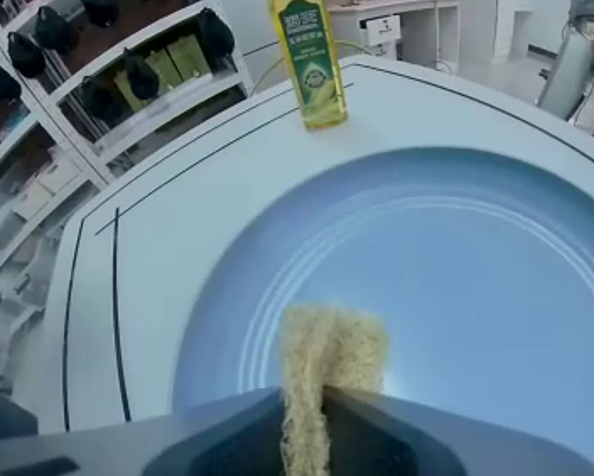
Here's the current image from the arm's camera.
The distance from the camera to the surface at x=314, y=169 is 22.2 cm.
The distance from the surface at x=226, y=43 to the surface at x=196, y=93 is 31.8 cm.
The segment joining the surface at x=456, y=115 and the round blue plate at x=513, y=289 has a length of 20.0 cm.
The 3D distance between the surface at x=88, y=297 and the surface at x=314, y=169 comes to 25.3 cm.
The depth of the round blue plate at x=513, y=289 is 10.8 cm.
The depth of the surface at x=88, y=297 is 21.2 cm.
